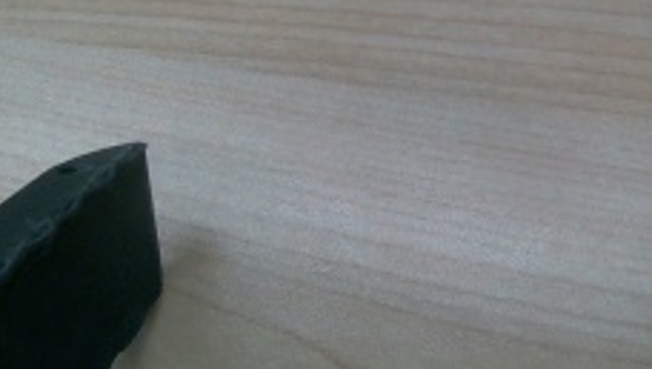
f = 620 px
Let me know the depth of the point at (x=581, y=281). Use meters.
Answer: 0.093m, roughly.
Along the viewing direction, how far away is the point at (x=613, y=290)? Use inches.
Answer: Roughly 3.6in.
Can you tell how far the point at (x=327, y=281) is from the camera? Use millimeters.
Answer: Estimated at 98mm.
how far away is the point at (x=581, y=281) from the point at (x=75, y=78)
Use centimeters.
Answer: Around 9.5cm.
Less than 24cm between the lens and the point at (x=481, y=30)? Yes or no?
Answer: yes
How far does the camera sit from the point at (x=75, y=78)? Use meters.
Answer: I'd say 0.118m.
